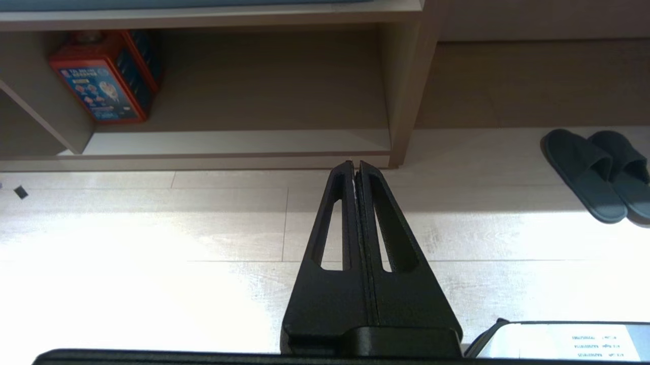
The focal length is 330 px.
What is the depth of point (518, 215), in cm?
78.9
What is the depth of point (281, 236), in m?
0.777
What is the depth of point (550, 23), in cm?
105.9
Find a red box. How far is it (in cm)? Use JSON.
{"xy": [95, 66], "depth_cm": 73.3}
